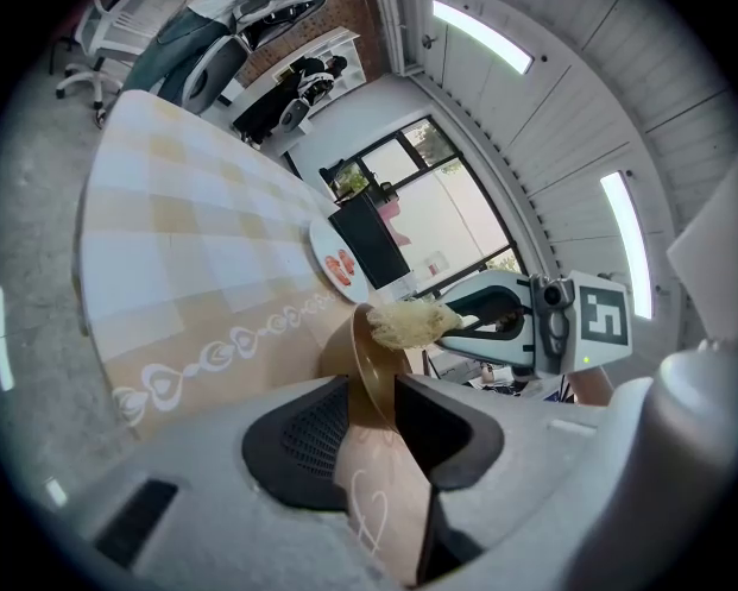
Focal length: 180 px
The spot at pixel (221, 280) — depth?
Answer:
The spot at pixel (221, 280) has a depth from the camera of 9.6 centimeters.
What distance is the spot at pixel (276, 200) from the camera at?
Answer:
As far as I can tell, the spot at pixel (276, 200) is 19.7 centimeters from the camera.
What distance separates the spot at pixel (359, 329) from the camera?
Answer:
From where the picture was taken, the spot at pixel (359, 329) is about 17.1 centimeters away.
